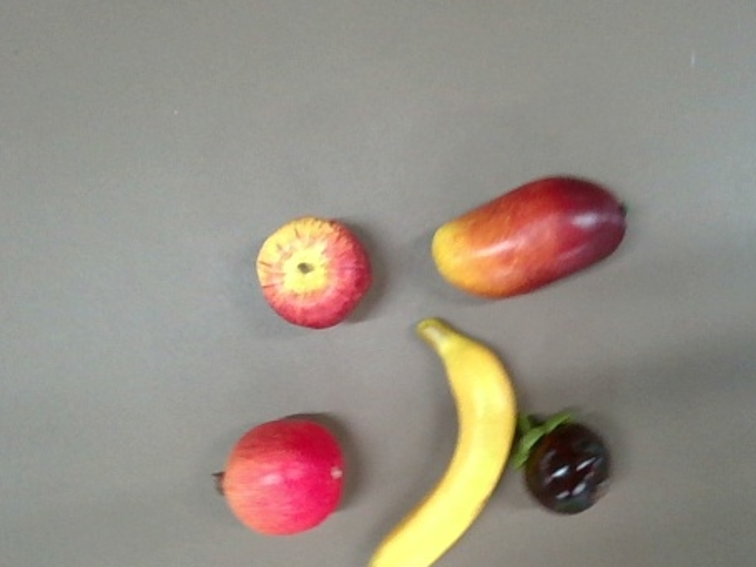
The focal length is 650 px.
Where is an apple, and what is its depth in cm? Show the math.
Position in the image: (314, 268)
Edges: (274, 232), (352, 309)
Size in pixels = √((352 - 274)² + (309 - 232)²) = 110 px
Actual size ≈ 6.6 cm
Depth = focal length · actual size / size in pixels = 650 · 6.6 / 110 = 39.0 cm
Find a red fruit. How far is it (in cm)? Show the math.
Position in the image: (281, 481)
Edges: (221, 477), (343, 477)
Size in pixels = 343 - 221 = 122 px
Actual size ≈ 7.8 cm
Depth = focal length · actual size / size in pixels = 650 · 7.8 / 122 = 41.6 cm
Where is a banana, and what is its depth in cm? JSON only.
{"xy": [481, 384], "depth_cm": 42.5}
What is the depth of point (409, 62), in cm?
43.1
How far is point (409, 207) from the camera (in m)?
0.444
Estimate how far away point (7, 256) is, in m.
0.466
